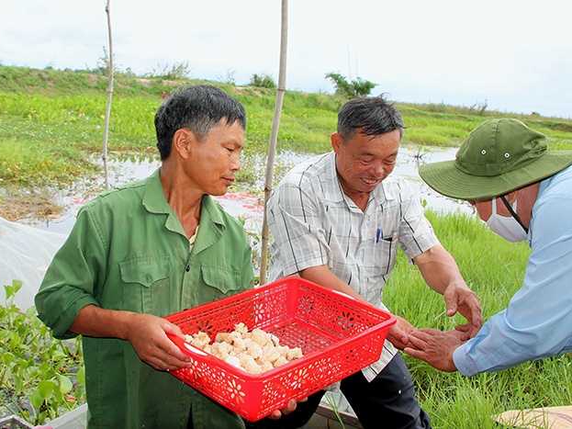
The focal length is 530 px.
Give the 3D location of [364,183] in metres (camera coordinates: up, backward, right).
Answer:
(0.12, -2.08, 0.30)

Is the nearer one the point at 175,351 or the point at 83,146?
the point at 175,351

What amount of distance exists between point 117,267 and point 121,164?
6991mm

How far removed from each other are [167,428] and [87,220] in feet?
2.29

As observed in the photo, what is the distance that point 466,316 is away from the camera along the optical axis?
2.17m

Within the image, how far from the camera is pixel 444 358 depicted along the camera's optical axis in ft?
6.74

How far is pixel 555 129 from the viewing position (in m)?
23.7

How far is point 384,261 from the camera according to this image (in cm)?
221

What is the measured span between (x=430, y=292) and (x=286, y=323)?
61.9 inches

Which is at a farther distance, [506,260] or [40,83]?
[40,83]

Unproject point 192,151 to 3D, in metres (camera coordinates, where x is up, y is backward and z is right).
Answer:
(0.19, -1.63, -0.29)

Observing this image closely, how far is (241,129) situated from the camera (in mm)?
1717

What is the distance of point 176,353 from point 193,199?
1.77 ft

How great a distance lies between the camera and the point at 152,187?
163 centimetres

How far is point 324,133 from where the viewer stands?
14271mm

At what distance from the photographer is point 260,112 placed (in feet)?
53.3

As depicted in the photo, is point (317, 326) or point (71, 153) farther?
point (71, 153)

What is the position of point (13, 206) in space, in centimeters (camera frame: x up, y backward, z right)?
(9, -576, -292)

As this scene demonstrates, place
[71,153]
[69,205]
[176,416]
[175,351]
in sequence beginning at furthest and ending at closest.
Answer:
[71,153] → [69,205] → [176,416] → [175,351]

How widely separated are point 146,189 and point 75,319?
421mm

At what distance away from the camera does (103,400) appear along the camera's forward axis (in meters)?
1.61

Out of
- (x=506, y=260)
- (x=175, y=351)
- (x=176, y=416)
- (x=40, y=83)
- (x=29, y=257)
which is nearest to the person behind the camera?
(x=175, y=351)

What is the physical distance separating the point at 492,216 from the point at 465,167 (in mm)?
193
